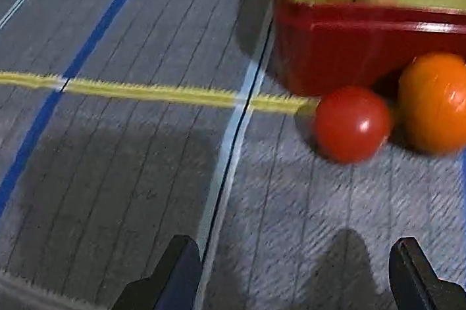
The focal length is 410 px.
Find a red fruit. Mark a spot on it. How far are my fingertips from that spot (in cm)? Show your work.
Where the fingertips would meet: at (292, 243), depth ≈ 13.1 cm
Red fruit: at (354, 119), depth ≈ 15.1 cm
Ahead = object depth - fingertip depth = 15.1 - 13.1 = 2.0 cm
Right of the fingertips ≈ 2.3 cm
Down from the fingertips ≈ -4.2 cm
Straight-line distance = sqrt(ahead^2 + right^2 + down^2) = sqrt(2.0^2 + 2.3^2 + (-4.2)^2) = 5.2 cm
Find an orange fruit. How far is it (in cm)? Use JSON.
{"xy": [441, 104], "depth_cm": 14.4}
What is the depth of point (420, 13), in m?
0.15
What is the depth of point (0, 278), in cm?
13.1
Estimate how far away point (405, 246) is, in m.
0.10
